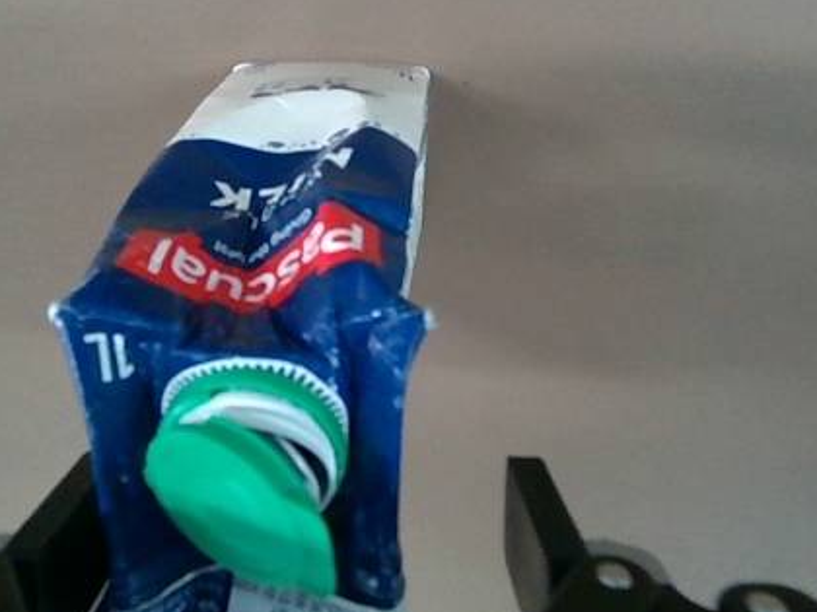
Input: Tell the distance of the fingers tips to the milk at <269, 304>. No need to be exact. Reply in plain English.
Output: The Euclidean distance from the gripper fingertips to the milk at <269, 304> is 6 cm.
